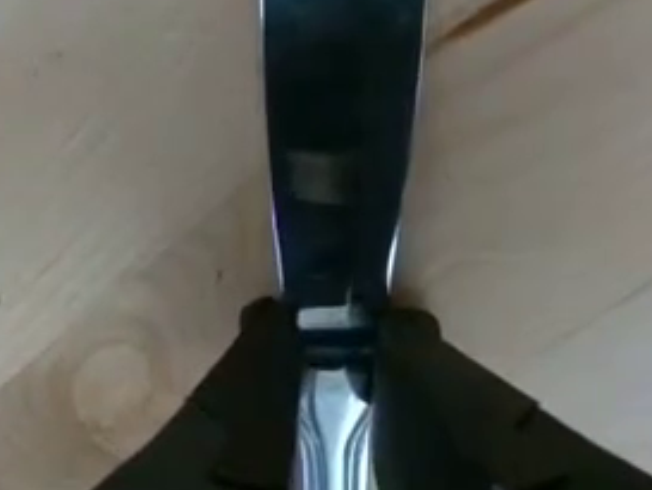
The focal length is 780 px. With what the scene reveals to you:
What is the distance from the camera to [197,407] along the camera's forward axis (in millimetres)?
74

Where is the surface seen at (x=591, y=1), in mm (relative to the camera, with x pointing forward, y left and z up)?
(83, -27, 25)

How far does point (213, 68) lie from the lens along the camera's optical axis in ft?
0.264

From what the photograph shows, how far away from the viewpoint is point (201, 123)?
83 mm

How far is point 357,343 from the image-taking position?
0.093 metres

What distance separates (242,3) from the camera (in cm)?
7.8

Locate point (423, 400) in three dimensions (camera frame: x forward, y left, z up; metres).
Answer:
(0.077, -0.009, -0.015)

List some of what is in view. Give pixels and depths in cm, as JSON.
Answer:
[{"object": "table knife", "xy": [335, 34], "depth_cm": 7.8}]

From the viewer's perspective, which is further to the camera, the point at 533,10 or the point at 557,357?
the point at 557,357

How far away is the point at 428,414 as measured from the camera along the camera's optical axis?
7.5 centimetres

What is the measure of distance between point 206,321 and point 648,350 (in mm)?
56

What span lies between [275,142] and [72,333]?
1.47 inches

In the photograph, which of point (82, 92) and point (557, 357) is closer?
point (82, 92)

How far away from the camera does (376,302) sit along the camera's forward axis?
0.300 feet

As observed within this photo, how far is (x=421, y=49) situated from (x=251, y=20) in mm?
18

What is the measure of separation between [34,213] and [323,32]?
40 millimetres

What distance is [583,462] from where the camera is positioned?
0.066 metres
